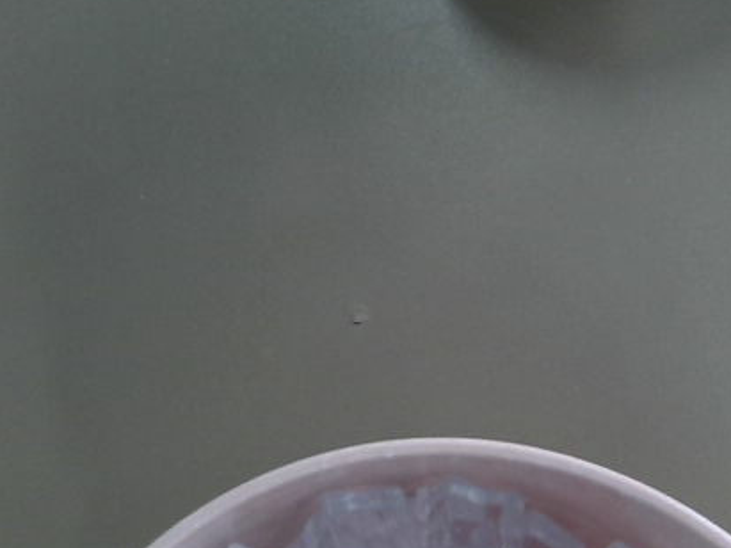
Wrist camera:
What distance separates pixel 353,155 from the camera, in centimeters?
around 29.9 cm
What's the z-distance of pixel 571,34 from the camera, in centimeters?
around 30.0 cm
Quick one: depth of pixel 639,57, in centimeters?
around 29.7 cm
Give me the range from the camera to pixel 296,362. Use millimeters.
around 286 mm
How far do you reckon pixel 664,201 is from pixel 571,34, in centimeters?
around 6.9 cm
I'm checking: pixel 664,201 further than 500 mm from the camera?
nope
